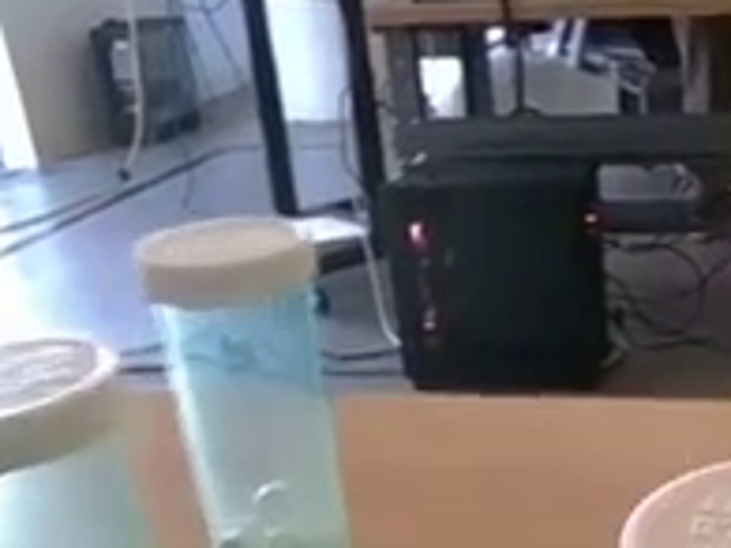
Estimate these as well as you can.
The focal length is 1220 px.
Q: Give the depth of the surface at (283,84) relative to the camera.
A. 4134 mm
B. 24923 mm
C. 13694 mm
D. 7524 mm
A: A.
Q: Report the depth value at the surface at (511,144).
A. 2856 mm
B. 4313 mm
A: A.
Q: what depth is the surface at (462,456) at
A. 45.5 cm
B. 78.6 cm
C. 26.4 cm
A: C.
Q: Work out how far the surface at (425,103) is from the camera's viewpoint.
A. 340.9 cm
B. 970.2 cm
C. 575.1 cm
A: A.
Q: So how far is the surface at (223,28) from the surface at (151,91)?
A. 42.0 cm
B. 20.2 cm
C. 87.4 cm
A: A.
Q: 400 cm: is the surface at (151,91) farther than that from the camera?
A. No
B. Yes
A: B.
